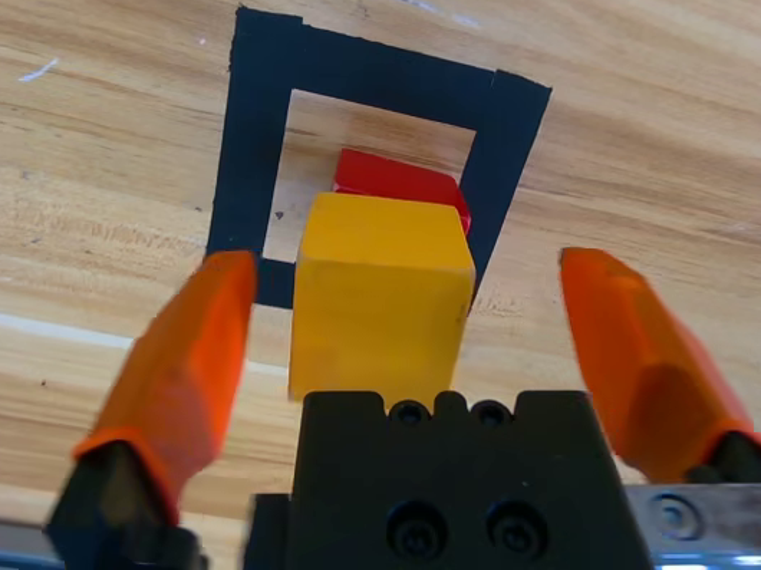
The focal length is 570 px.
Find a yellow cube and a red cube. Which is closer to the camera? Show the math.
Yellow cube: pixel (379, 297), depth ≈ 12.1 cm
Red cube: pixel (401, 184), depth ≈ 17.7 cm
Depths: 12.1 < 17.7
Answer: yellow cube
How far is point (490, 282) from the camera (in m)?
0.213
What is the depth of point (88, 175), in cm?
19.1
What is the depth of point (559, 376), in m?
0.232
